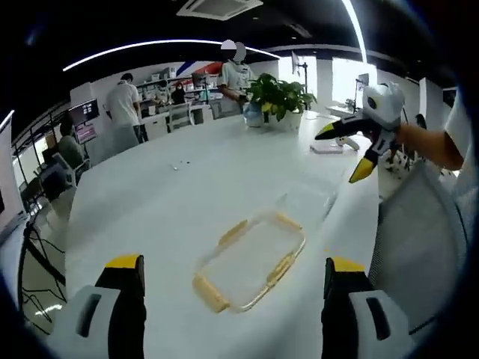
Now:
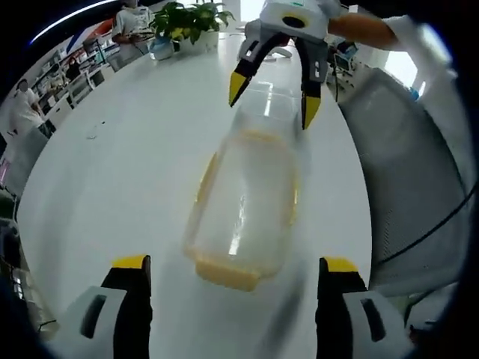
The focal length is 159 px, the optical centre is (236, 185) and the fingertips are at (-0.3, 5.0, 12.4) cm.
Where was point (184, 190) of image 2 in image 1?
[214, 234]
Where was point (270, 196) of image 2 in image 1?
[266, 261]
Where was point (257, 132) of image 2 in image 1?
[287, 217]
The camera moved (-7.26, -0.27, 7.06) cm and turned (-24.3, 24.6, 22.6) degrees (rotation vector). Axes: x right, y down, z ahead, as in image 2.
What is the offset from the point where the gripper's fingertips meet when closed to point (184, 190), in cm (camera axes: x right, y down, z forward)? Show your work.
In image 1: (214, 234)
Lens distortion: too large to triangulate
Depth by eye ~ 19.1 cm
Right of the camera ~ -6.5 cm
Down from the camera ~ 0.7 cm
From the fingertips = (right, down, depth) - fingertips = (-6.5, 0.7, 19.1) - (-0.3, 5.0, 12.4) = (-6.2, -4.3, 6.7) cm
Between the fingers? no
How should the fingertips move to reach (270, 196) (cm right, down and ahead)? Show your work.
In image 1: (266, 261)
Lens distortion: too large to triangulate
Depth by eye ~ 18.8 cm
Right of the camera = (x - centre x) * depth / focal length = (270 - 236) * 18.8 / 159 = 4.0 cm
Down from the camera = (y - centre y) * depth / focal length = (196 - 185) * 18.8 / 159 = 1.3 cm
From the fingertips = (right, down, depth) - fingertips = (4.0, 1.3, 18.8) - (-0.3, 5.0, 12.4) = (4.3, -3.7, 6.4) cm
Between the fingers? no
